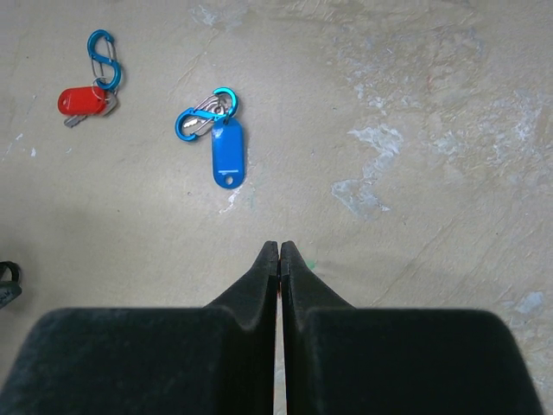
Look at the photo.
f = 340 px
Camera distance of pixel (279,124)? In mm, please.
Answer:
230 mm
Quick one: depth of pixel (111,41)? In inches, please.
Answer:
10.5 in
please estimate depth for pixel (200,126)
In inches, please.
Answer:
9.3 in
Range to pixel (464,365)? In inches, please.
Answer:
1.2 in
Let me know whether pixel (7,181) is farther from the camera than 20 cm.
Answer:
Yes
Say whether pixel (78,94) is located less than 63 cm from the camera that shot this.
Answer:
Yes
